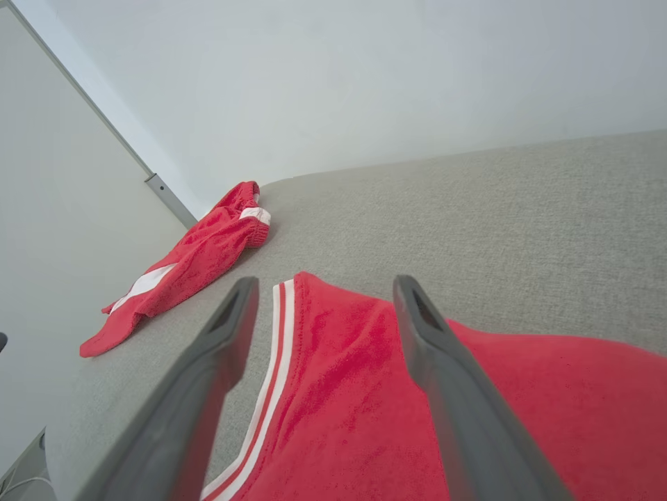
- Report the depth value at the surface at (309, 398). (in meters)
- 0.178 meters
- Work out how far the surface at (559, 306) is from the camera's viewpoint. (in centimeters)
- 17.4 centimeters
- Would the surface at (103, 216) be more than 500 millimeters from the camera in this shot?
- Yep
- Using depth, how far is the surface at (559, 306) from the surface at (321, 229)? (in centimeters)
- 22.2 centimeters
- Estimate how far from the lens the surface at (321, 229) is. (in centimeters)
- 34.7 centimeters
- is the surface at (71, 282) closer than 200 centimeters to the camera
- Yep
